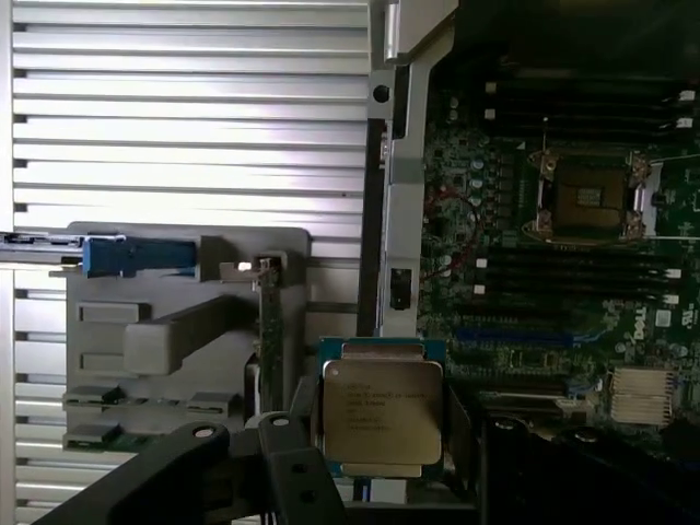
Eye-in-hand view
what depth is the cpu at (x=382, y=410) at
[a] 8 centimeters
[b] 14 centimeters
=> b
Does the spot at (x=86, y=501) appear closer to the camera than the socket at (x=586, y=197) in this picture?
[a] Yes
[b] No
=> a
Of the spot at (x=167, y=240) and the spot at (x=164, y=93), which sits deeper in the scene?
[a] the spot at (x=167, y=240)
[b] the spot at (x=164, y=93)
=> b
